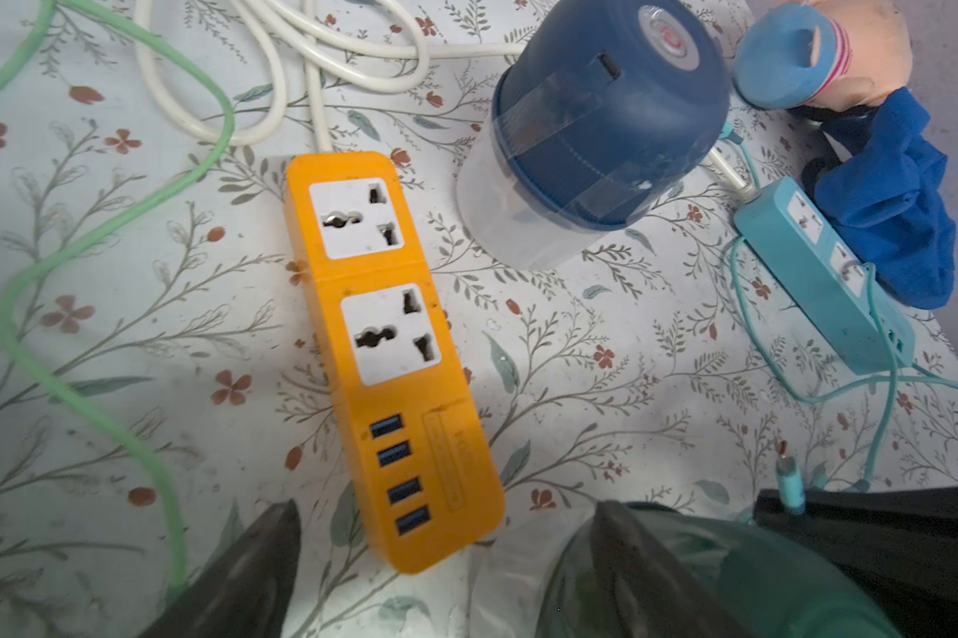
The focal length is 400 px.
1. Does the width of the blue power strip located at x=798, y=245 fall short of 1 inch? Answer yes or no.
No.
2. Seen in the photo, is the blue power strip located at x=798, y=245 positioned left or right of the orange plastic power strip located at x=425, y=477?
right
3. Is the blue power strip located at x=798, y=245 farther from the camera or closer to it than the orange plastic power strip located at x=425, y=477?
farther
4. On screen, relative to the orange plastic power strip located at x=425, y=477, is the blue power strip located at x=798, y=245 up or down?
up
